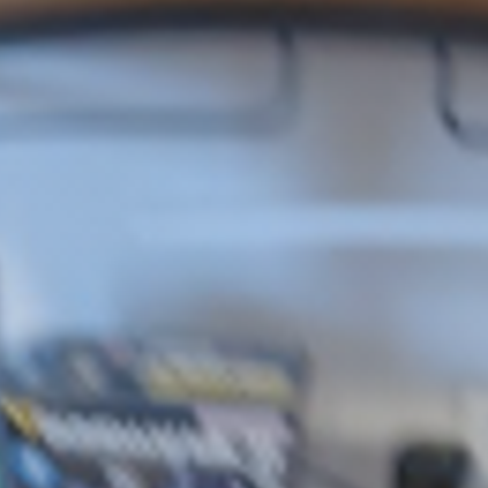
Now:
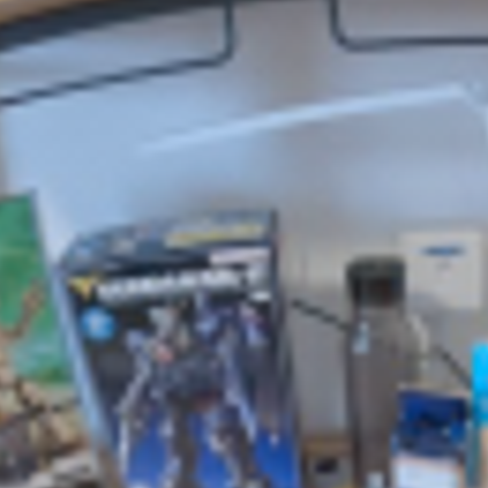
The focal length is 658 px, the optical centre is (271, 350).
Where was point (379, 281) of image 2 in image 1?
[433, 484]
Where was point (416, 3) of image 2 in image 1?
out of view
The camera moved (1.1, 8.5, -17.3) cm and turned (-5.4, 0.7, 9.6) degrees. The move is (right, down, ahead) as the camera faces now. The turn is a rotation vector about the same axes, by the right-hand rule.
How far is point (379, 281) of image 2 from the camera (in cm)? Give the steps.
Match in image 1: (433, 484)
Lens distortion: too large to triangulate
Depth ≈ 57.7 cm
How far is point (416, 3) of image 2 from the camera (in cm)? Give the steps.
Match in image 1: out of view, so can't triangulate
Depth ≈ 59.2 cm
